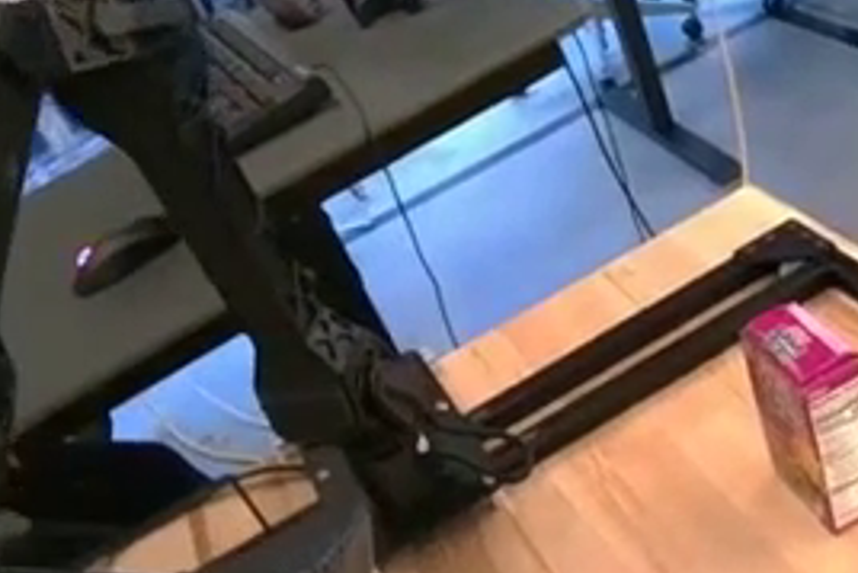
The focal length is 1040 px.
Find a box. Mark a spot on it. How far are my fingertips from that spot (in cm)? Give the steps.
Where the fingertips would meet: pixel (665, 527), depth ~ 10.9 cm
Box: pixel (811, 382), depth ~ 57.3 cm
Ahead = object depth - fingertip depth = 57.3 - 10.9 = 46.4 cm
Right of the fingertips ~ 12.5 cm
Down from the fingertips ~ -0.1 cm
Distance = sqrt(ahead**2 + right**2 + down**2) = sqrt(46.4**2 + 12.5**2 + (-0.1)**2) = 48.1 cm
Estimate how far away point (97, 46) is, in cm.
50.2
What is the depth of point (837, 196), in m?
2.527
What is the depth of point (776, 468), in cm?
68.7
